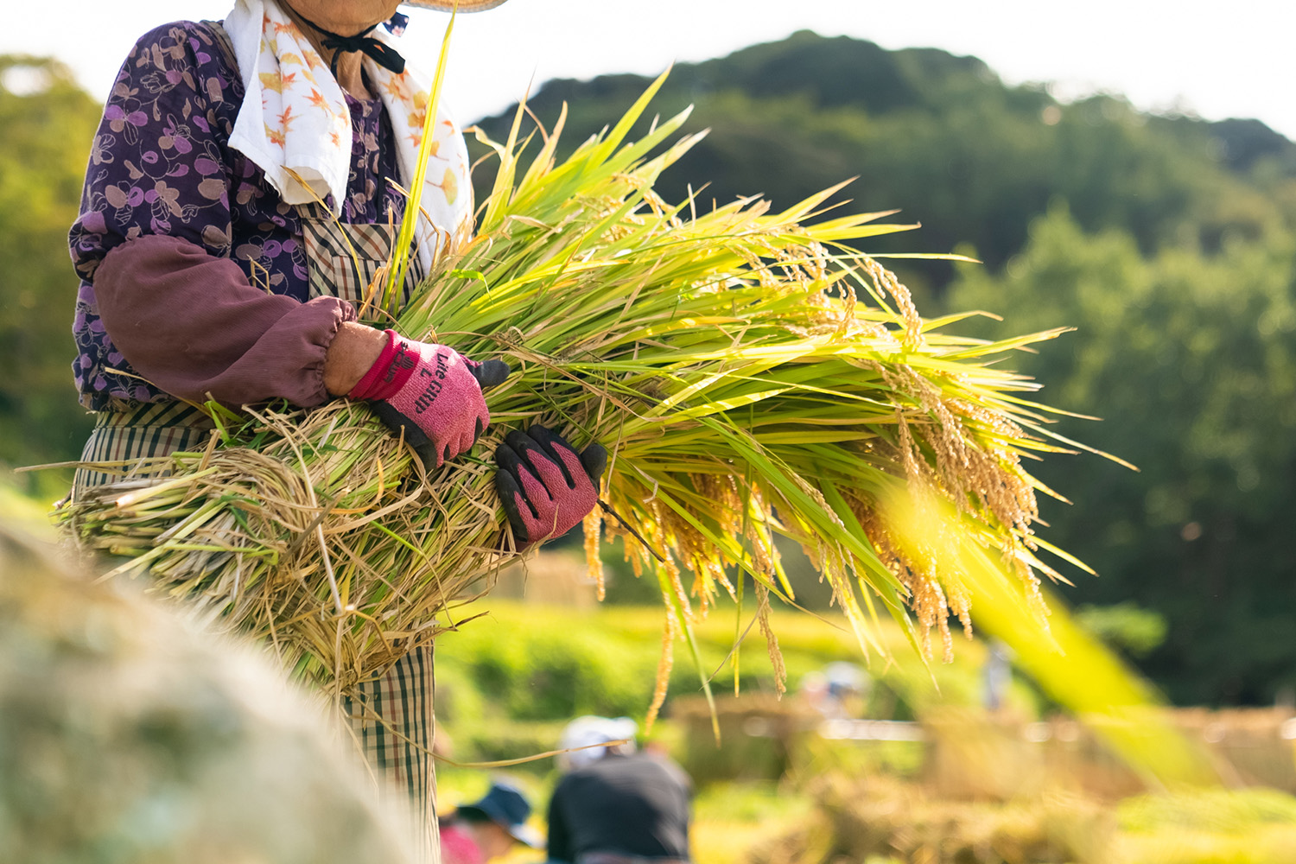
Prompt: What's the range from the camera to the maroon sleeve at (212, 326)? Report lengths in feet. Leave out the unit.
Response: 4.8

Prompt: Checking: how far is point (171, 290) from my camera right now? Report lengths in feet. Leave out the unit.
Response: 4.8

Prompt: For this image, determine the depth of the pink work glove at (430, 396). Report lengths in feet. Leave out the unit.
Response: 4.9

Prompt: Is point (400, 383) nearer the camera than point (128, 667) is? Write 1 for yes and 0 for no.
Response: 0

